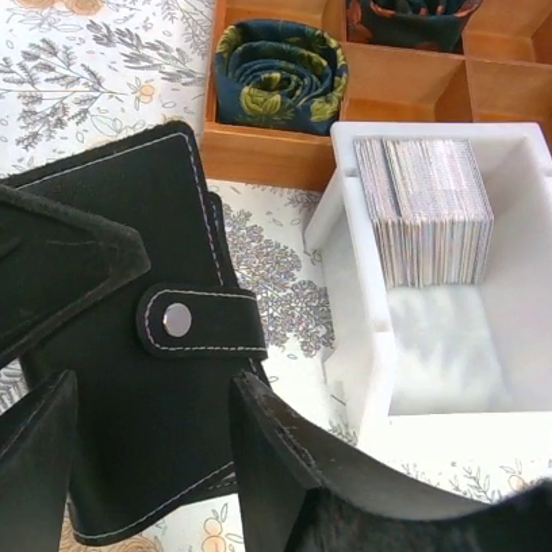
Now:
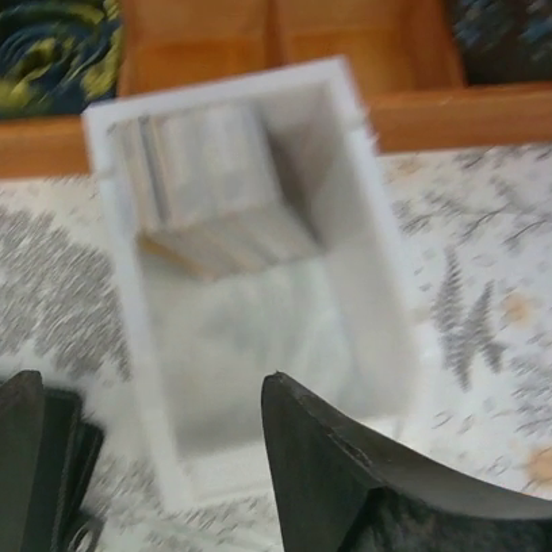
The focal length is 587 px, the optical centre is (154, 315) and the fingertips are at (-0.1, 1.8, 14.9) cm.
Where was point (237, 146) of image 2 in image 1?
[458, 171]
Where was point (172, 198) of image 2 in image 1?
[405, 200]
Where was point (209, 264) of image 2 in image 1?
[399, 268]
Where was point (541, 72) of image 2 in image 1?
out of view
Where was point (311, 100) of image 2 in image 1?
[505, 153]
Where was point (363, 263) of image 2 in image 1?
[532, 288]
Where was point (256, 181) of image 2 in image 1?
[473, 200]
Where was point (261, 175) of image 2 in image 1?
[477, 196]
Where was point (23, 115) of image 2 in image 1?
[263, 123]
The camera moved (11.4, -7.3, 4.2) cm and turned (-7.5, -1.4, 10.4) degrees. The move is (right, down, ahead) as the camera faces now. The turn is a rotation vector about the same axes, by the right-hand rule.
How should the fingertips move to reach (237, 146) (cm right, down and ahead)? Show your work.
Match in image 1: (458, 171)
Lens distortion: small
With the camera's turn undone = (458, 171) rotated by (7.5, 1.4, -10.4) degrees = (452, 26)
Parallax in x = 452 - 237 = 215 px
Pixels from centre = 452 - 154 = 298 px
Depth = (focal length * move right - pixels from centre * move ahead) / parallax = (587 * 11.4 - 298 * 4.2) / 215 = (6691.8 - 1251.6) / 215 = 5440.2 / 215 = 25.3 cm
Right of the camera = (x - centre x) * depth / focal length = (237 - 154) * 25.3 / 587 = 3.6 cm
Down from the camera = (y - centre y) * depth / focal length = (146 - 315) * 25.3 / 587 = -7.3 cm
From the fingertips = (right, down, depth) - fingertips = (3.6, -7.3, 25.3) - (-0.1, 1.8, 14.9) = (3.7, -9.1, 10.4) cm
If I closed now, would that point be between the fingertips? no
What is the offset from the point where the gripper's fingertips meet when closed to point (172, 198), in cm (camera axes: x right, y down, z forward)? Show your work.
Match in image 1: (405, 200)
Lens distortion: small
With the camera's turn undone = (405, 200) rotated by (7.5, 1.4, -10.4) degrees = (399, 68)
Parallax in x = 399 - 172 = 227 px
Pixels from centre = 399 - 154 = 245 px
Depth = (focal length * move right - pixels from centre * move ahead) / parallax = (587 * 11.4 - 245 * 4.2) / 227 = (6691.8 - 1029) / 227 = 5662.8 / 227 = 24.9 cm
Right of the camera = (x - centre x) * depth / focal length = (172 - 154) * 24.9 / 587 = 0.8 cm
Down from the camera = (y - centre y) * depth / focal length = (198 - 315) * 24.9 / 587 = -5.0 cm
From the fingertips = (right, down, depth) - fingertips = (0.8, -5.0, 24.9) - (-0.1, 1.8, 14.9) = (0.9, -6.8, 10.0) cm
If I closed now, would that point be between the fingertips? no
